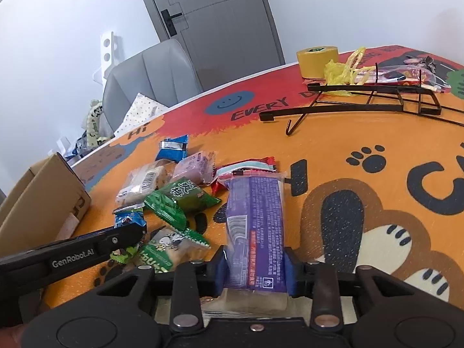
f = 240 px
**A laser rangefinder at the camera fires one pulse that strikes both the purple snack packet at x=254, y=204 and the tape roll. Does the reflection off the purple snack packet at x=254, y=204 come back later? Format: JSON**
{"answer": "no"}

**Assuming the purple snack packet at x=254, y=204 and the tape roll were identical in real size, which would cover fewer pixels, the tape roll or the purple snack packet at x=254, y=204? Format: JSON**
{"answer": "the tape roll"}

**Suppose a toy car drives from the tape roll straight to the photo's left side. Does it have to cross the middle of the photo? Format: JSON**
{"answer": "yes"}

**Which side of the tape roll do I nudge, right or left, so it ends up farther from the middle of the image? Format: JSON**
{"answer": "left"}

